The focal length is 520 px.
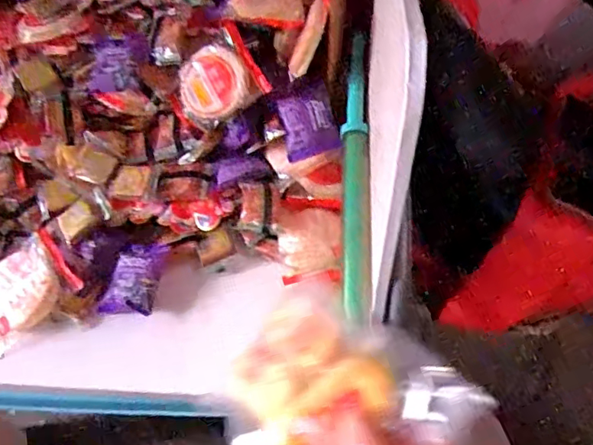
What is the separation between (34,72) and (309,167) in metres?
0.372

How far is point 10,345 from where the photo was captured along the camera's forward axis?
0.526 metres

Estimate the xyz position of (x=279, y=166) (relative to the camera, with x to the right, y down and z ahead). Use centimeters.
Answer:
(-2.0, -6.4, 60.0)

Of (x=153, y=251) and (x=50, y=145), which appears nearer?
(x=153, y=251)

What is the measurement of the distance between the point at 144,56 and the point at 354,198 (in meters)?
0.318

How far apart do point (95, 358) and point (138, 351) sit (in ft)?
0.140

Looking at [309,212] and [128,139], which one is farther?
[128,139]

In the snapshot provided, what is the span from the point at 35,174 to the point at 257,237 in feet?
0.945

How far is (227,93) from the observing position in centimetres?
60.3

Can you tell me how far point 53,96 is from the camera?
0.652 m

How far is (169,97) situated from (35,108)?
0.565 feet

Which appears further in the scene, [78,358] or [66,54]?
[66,54]

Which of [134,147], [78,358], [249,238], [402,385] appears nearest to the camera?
[402,385]

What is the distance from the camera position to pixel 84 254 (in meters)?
0.571

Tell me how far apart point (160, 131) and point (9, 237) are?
0.210 m

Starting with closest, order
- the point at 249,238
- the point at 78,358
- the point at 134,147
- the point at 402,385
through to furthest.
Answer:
the point at 402,385 < the point at 78,358 < the point at 249,238 < the point at 134,147

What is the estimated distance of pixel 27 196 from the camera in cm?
62.1

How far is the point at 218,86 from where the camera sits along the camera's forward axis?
61.0 cm

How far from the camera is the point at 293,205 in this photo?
0.586 metres

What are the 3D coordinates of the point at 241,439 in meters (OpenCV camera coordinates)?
(-0.033, 0.131, 0.319)

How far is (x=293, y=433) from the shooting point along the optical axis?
0.992ft

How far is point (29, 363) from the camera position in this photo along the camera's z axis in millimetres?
518

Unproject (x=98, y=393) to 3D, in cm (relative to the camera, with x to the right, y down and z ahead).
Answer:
(-19.0, 16.3, 50.3)
